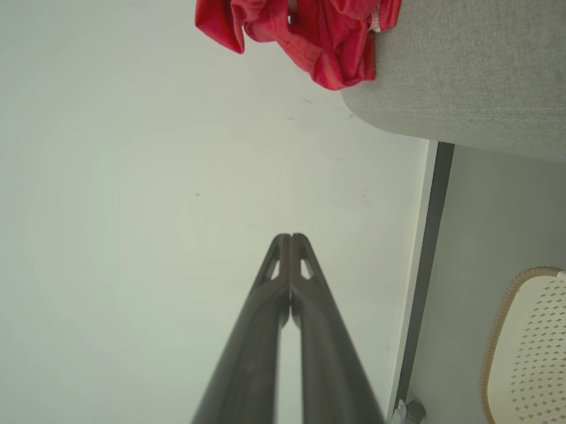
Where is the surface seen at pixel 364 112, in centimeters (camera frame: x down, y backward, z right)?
(-13.4, -38.8, 11.0)

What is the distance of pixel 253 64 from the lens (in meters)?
0.562

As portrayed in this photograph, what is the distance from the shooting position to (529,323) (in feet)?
1.214

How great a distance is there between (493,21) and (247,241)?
0.609 m

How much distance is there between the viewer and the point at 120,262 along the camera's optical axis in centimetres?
69.0

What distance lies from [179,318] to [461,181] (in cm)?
78.1

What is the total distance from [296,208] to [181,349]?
53.2cm

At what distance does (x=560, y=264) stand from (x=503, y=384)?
212mm

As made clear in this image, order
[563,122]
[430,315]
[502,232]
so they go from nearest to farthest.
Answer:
[563,122]
[502,232]
[430,315]

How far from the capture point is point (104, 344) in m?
0.773

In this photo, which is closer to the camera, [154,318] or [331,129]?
[331,129]

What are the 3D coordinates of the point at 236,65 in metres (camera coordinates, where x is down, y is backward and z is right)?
(-0.275, -0.562, -0.087)

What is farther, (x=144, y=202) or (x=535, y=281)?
(x=144, y=202)

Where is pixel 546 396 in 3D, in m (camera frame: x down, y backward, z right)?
(0.297, -0.392, 0.426)

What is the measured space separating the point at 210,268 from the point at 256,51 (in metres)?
0.487

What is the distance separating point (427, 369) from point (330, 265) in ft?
1.457

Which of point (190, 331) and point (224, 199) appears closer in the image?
point (224, 199)

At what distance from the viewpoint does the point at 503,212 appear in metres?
0.511

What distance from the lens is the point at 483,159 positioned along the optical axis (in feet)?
1.830

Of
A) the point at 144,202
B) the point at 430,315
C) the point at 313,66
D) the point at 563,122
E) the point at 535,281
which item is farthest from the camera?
the point at 430,315

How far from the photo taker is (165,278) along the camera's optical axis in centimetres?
71.6

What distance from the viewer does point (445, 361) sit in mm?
688

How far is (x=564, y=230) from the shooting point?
398mm
